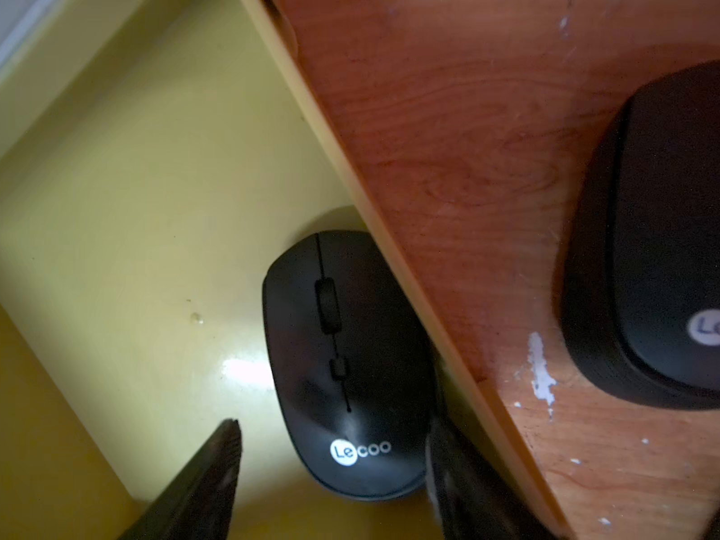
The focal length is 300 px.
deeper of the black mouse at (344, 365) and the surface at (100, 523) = The surface at (100, 523).
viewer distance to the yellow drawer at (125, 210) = 13.0 centimetres.
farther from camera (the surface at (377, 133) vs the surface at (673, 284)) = The surface at (377, 133).
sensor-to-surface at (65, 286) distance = 14.2 centimetres.
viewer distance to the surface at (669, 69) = 10.5 centimetres.
